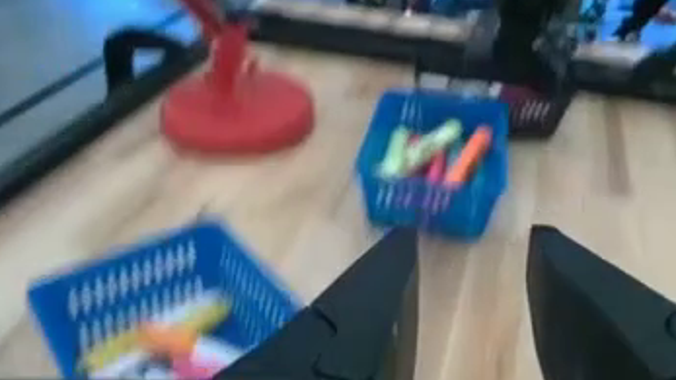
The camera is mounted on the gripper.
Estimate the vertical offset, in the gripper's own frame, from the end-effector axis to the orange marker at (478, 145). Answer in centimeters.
It's 12.8cm down.

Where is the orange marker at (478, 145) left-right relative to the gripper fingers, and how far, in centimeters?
Roughly 3.9cm right.

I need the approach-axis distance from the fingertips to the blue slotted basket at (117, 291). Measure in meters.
0.221m along the approach axis.

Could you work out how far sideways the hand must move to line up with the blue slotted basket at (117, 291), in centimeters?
For the blue slotted basket at (117, 291): 18.8cm left.

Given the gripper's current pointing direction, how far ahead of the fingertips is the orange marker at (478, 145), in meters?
0.418m in the pointing direction.

